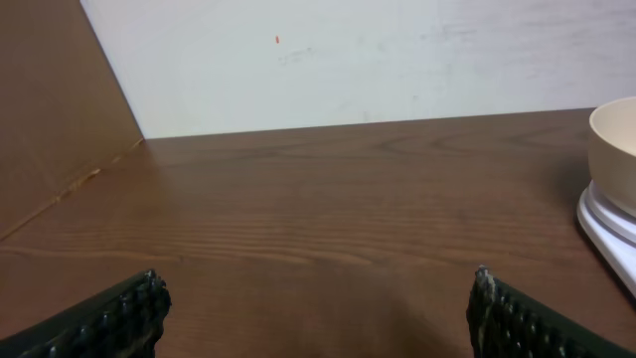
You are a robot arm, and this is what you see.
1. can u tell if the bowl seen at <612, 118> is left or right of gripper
right
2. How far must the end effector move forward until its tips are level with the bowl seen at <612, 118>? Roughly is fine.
24 cm
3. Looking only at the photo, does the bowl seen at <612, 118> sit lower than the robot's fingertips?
no
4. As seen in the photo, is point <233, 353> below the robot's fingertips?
yes
